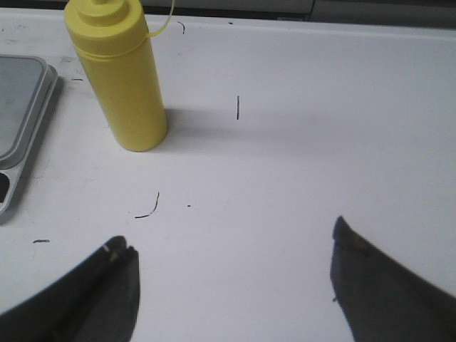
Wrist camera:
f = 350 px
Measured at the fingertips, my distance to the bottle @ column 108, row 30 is 21.9 centimeters.
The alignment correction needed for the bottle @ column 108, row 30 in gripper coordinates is 9.3 centimeters to the left and 7.1 centimeters up.
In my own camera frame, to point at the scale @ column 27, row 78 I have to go up.
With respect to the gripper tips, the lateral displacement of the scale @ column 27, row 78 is 23.1 centimeters to the left.
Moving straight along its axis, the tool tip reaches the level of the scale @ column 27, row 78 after 31.0 centimeters.
